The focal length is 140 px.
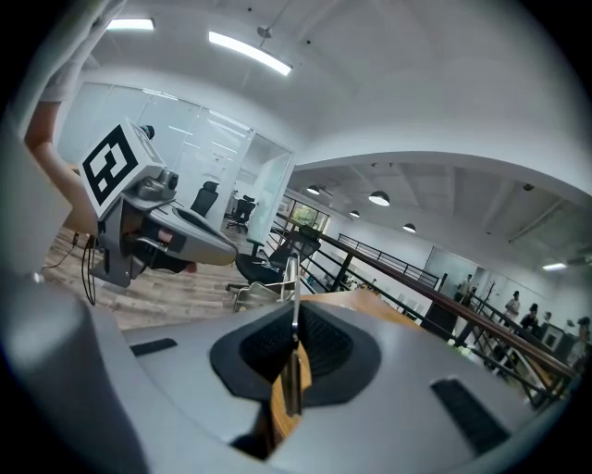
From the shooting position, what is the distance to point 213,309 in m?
1.118

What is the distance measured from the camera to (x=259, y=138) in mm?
2785

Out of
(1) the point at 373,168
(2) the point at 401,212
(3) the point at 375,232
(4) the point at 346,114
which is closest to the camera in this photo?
(4) the point at 346,114

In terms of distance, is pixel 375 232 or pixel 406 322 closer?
pixel 406 322

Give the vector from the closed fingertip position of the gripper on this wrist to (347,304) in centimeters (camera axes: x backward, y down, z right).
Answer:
(-58.9, 34.2, 27.8)

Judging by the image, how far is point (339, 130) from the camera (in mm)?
2015

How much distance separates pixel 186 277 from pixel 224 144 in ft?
7.679

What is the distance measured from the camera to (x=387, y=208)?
5574mm

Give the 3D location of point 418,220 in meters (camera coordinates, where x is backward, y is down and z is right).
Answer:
(-4.448, -0.475, 4.730)

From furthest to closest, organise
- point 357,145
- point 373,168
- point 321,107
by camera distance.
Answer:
point 373,168
point 321,107
point 357,145

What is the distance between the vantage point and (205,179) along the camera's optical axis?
2.180 meters

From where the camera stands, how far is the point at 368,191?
5618 mm

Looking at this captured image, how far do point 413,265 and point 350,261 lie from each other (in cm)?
500.3

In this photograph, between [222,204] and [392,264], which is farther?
[392,264]

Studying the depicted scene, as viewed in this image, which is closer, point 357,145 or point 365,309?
point 365,309

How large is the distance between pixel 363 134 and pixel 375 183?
12.566 ft

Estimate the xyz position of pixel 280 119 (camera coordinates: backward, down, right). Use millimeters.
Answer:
(-2521, -2462, -384)

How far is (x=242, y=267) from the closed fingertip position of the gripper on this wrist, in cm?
130.5

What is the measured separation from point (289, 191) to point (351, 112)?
4.308 metres

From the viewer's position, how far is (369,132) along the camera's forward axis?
4.896 ft

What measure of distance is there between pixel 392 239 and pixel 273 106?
6.282 metres

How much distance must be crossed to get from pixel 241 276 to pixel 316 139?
2961mm

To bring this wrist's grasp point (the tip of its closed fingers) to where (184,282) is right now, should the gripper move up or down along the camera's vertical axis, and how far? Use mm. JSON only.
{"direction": "down", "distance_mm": 507}

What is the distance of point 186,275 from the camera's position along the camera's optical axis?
137.1 cm

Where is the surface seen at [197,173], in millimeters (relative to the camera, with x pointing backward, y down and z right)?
(-2076, -1074, -1826)

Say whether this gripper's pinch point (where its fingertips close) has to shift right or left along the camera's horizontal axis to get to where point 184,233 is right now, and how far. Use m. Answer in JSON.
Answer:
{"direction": "left", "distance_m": 0.101}

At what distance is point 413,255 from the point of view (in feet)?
14.850
